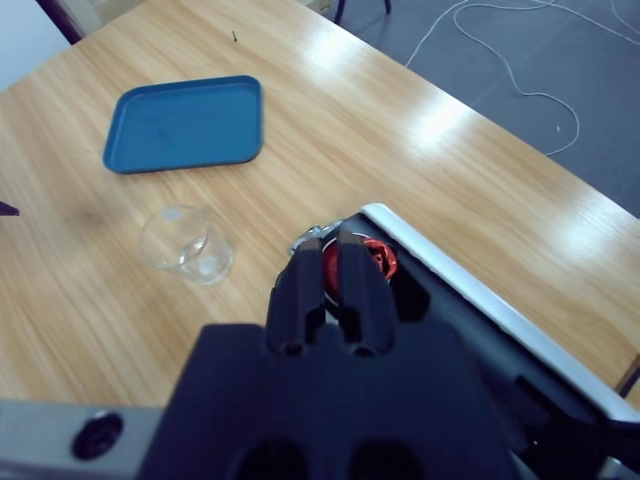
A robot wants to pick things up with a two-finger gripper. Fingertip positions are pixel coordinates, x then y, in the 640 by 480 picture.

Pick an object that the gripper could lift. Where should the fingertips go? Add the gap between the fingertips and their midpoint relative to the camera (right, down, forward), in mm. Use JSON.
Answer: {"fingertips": [[139, 252], [191, 209]], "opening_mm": 85, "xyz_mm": [-215, -31, 392]}

